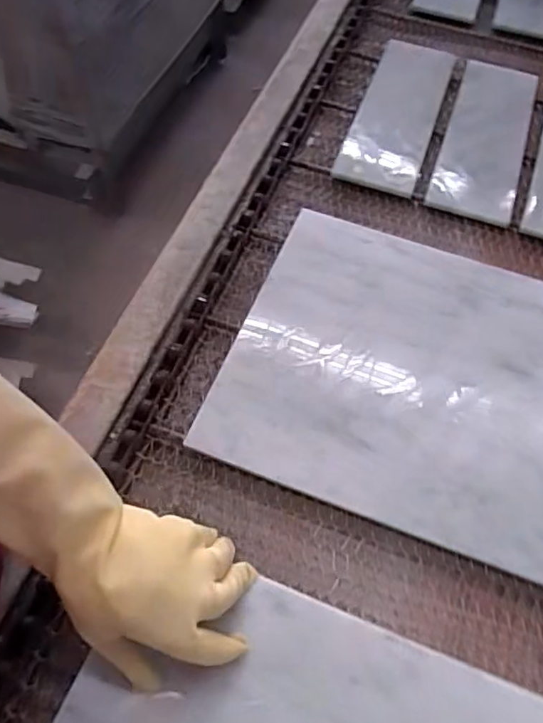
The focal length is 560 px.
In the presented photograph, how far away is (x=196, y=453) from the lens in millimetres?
531

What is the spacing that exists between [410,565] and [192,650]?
7.66 inches

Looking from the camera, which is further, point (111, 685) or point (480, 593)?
point (480, 593)

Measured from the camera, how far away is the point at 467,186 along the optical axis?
0.657m

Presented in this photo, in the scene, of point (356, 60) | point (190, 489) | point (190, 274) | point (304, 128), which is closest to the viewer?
point (190, 489)

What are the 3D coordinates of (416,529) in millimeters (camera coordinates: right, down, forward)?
(124, 138, 478)

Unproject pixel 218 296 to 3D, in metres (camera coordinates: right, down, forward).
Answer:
(-0.054, -0.074, 0.600)

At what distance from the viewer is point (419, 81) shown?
729 millimetres

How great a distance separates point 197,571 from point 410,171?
1.699 ft

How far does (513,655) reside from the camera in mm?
458

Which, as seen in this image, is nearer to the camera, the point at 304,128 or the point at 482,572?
the point at 482,572

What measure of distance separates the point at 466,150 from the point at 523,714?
23.40 inches

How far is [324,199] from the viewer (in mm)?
662

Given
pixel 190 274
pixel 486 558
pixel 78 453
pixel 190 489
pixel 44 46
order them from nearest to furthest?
pixel 78 453
pixel 486 558
pixel 190 489
pixel 190 274
pixel 44 46

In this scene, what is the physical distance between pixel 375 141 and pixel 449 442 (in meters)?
0.397

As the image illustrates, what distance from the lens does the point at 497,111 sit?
0.706 meters

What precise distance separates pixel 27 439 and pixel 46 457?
1.7 cm

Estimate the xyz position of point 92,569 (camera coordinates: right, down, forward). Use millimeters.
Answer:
(-117, 135, 392)

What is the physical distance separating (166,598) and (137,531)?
0.049m

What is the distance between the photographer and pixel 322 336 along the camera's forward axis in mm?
562

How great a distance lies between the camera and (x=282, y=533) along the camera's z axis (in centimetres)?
50.3

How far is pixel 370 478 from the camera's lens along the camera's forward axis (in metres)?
0.497

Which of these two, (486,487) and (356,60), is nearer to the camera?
(486,487)
